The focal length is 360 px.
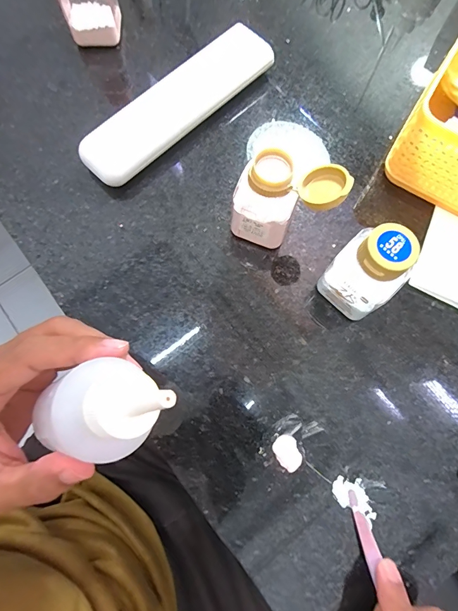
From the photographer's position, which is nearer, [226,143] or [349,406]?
[349,406]

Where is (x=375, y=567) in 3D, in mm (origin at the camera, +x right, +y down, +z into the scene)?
(85, 152, 206)

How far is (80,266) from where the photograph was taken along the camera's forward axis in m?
0.267

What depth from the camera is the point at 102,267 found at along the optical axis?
0.266 m

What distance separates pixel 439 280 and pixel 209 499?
222 mm

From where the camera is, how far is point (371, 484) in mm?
229

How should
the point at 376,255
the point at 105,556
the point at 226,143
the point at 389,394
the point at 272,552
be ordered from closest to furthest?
the point at 376,255 → the point at 272,552 → the point at 389,394 → the point at 226,143 → the point at 105,556

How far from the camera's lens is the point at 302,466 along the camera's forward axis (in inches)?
9.11

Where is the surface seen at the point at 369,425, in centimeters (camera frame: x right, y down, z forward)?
(9.4, 8.0, 23.9)

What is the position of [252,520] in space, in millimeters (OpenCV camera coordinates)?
(15, 134, 222)

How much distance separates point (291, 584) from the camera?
214mm

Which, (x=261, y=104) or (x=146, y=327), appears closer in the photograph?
(x=146, y=327)

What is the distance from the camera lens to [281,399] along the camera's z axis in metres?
0.243

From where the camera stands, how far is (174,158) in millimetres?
294

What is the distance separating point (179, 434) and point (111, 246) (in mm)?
146

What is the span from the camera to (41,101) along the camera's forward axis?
0.993 ft

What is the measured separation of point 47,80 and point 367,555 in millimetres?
429

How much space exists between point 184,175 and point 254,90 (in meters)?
0.106

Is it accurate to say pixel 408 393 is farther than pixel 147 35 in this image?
No

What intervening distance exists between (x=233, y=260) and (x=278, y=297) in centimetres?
4.4

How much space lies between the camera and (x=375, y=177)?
0.291m

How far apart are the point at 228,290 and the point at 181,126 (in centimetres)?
13.8

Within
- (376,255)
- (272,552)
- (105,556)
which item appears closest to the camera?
(376,255)
